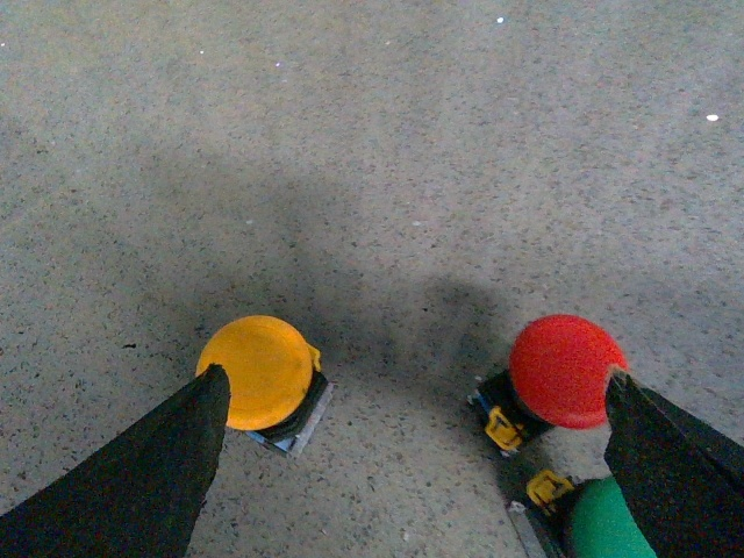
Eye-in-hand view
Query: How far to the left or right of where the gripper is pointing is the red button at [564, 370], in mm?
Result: 52 millimetres to the right
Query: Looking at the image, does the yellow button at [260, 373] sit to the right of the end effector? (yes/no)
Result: no
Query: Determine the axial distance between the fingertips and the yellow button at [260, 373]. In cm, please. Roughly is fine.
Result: approximately 4 centimetres
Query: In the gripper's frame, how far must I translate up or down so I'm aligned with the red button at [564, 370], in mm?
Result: 27 millimetres down
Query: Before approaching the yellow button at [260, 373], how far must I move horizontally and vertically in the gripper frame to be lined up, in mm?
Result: 44 millimetres to the left; 29 millimetres down
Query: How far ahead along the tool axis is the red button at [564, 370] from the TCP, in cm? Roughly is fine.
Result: approximately 4 centimetres
